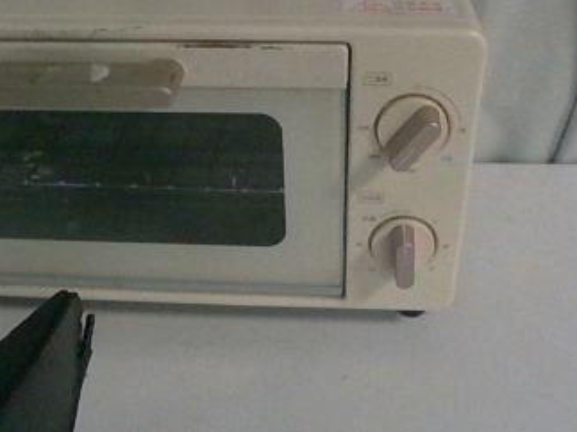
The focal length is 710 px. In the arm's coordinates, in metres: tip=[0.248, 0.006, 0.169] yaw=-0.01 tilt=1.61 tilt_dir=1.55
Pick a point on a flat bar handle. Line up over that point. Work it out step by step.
Flat bar handle: pixel (38, 77)
Going straight down, the gripper lands: below the image
Error right in the image: about -0.122 m
Error up in the image: about 0.227 m
Image right, in the arm's axes = (cos(yaw), sin(yaw)) = (cos(-0.01), sin(-0.01)) = (1.000, -0.010)
Image up, in the arm's axes = (-sin(yaw), cos(yaw)) = (0.010, 1.000)
Move = error right * image right + error up * image up = -0.122 * (1.000, -0.010) + 0.227 * (0.010, 1.000) = (-0.120, 0.228) m
Goal = tip + move = (0.248, 0.006) + (-0.120, 0.228) = (0.128, 0.234) m
Distance to move = sqrt((-0.120)^2 + 0.228^2) = 0.258 m
Lined up before the move (within 0.02 m)? 0.258 >= 0.02, so no
